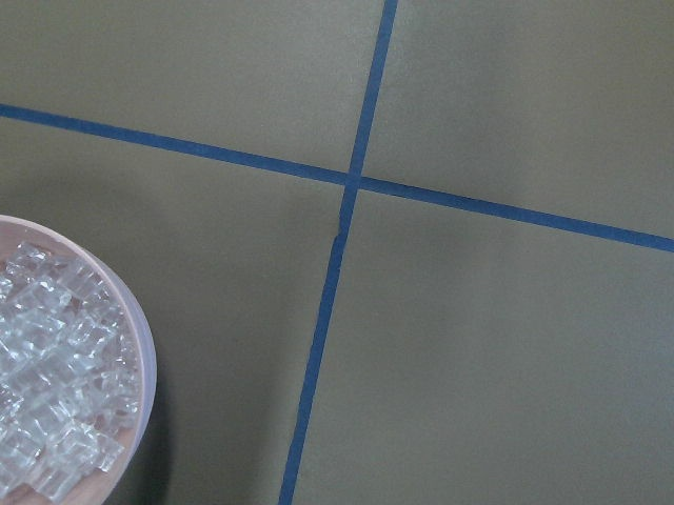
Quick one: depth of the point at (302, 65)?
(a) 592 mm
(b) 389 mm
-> b
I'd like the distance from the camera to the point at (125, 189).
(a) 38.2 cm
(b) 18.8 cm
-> a
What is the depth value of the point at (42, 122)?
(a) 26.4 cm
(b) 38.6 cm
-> b
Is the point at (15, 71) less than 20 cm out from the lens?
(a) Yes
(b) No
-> b
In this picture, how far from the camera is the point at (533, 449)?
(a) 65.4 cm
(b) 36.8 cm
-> b
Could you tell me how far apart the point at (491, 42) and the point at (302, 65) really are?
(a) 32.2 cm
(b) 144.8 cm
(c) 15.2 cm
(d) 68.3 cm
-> c
